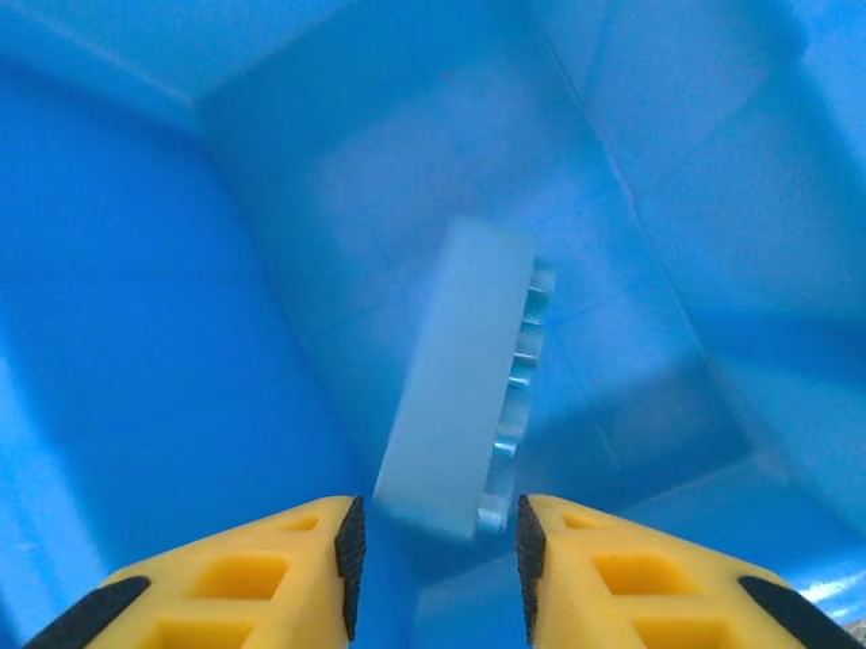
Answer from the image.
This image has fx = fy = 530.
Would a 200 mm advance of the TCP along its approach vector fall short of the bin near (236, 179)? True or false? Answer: false
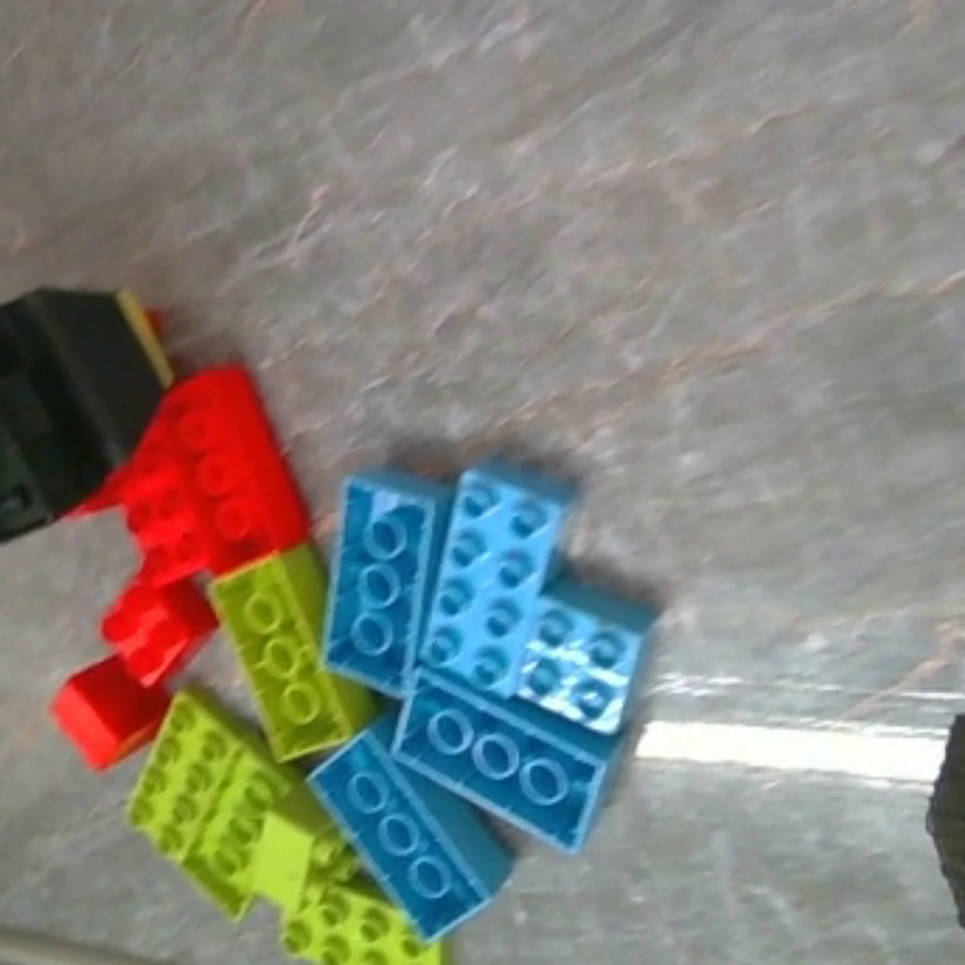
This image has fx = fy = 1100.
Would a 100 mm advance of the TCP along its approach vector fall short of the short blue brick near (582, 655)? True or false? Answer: true
